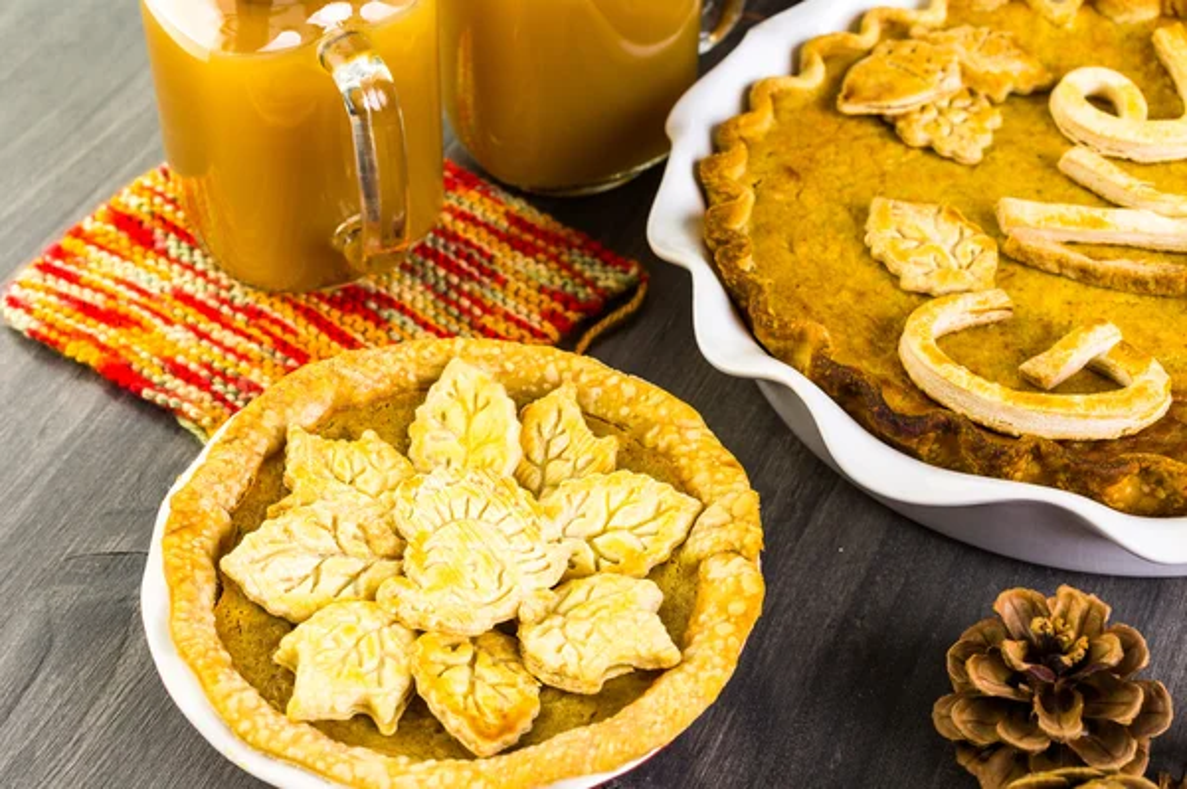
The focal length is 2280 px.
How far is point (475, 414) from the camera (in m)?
0.634
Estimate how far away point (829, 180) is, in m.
0.725
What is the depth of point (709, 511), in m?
0.618
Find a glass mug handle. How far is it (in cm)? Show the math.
Position in the image: (370, 151)
Opposite edges: (357, 32), (382, 265)
Apparent span = sqrt((382 - 357)^2 + (265 - 32)^2) = 234 px
Actual span ≈ 7.0 cm
Depth = focal length * actual span / apparent span = 2280 * 7.0 / 234 = 68.2 cm
